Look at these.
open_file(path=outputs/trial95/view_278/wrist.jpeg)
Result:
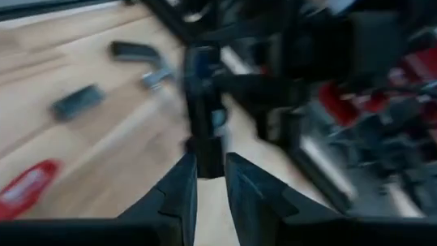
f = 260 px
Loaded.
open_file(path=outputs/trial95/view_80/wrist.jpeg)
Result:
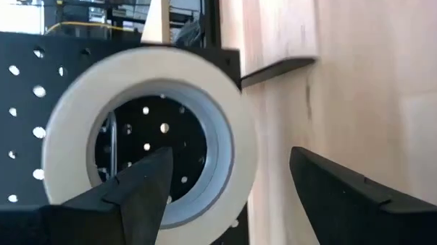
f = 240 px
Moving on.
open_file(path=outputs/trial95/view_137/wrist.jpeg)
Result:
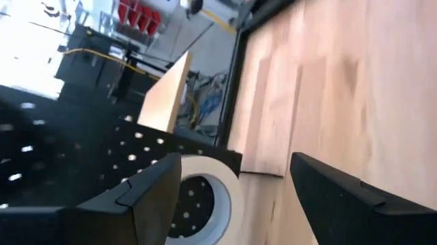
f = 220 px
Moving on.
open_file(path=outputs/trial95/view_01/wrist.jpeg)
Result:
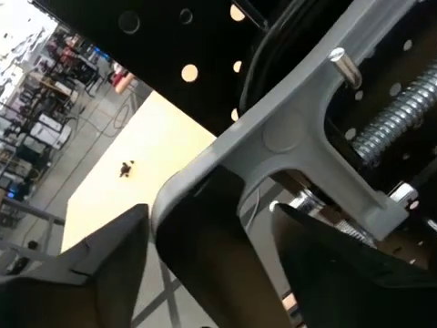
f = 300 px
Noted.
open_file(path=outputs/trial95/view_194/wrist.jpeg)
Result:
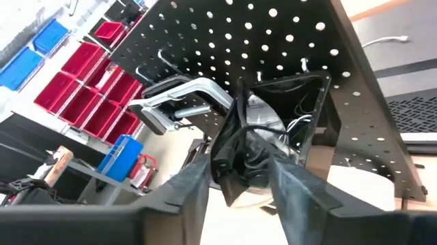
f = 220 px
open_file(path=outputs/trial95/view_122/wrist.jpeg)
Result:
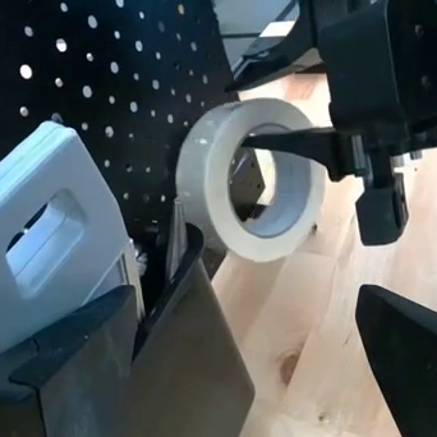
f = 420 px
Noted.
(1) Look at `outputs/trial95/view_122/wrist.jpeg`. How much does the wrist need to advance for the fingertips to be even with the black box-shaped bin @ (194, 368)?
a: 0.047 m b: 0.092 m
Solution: a
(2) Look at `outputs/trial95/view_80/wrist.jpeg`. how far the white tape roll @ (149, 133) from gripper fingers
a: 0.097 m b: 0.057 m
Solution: b
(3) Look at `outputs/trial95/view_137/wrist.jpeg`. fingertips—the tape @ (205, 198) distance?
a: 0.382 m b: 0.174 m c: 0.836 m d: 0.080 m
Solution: b
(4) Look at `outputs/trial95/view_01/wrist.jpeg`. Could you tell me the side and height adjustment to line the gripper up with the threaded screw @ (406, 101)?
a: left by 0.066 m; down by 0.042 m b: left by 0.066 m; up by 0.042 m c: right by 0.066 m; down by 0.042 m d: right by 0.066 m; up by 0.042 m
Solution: d
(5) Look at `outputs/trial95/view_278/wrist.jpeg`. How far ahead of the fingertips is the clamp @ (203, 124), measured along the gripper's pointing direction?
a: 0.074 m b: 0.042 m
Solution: b
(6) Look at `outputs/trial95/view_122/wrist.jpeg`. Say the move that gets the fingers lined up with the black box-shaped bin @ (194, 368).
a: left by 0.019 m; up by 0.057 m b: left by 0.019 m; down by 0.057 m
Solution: b
